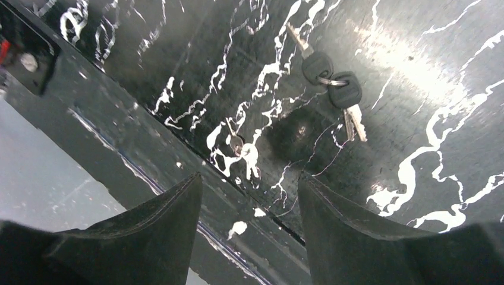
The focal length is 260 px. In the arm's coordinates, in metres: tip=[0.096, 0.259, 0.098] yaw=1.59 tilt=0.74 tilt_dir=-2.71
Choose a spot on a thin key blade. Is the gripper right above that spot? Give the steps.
Thin key blade: pixel (306, 50)
Spot straight below the gripper: (275, 145)
Error right in the image ≈ 0.026 m
Error up in the image ≈ 0.080 m
Image right, in the arm's axes = (cos(yaw), sin(yaw)) = (cos(1.59), sin(1.59)) = (-0.019, 1.000)
Image up, in the arm's axes = (-sin(yaw), cos(yaw)) = (-1.000, -0.019)
Move = error right × image right + error up × image up = 0.026 × (-0.019, 1.000) + 0.080 × (-1.000, -0.019) = (-0.080, 0.024) m
Target = tip + move = (0.096, 0.259) + (-0.080, 0.024) = (0.016, 0.283) m
Length of the move = √((-0.080)² + 0.024²) = 0.084 m
Lined up (within 0.02 m)? 0.084 ≥ 0.02, so no
